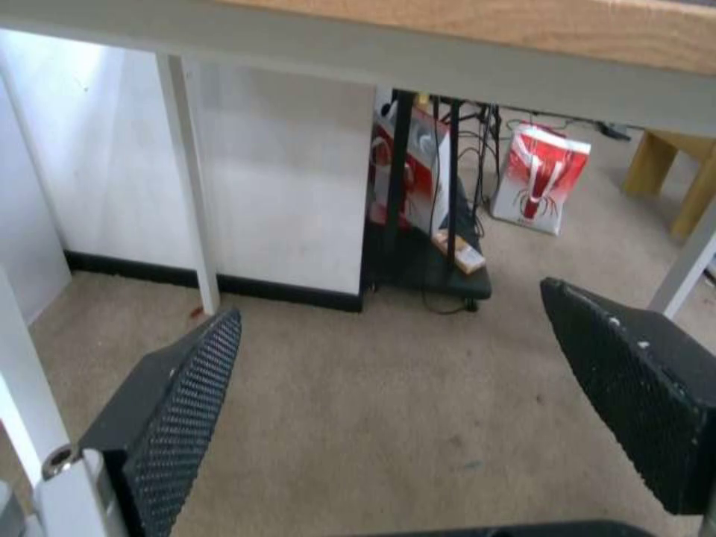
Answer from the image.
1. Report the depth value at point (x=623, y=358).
3.2 inches
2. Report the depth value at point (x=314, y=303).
43.4 inches
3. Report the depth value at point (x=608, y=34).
6.9 inches
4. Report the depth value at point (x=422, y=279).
44.5 inches
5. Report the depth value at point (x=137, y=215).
39.9 inches
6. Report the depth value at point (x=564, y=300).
4.0 inches
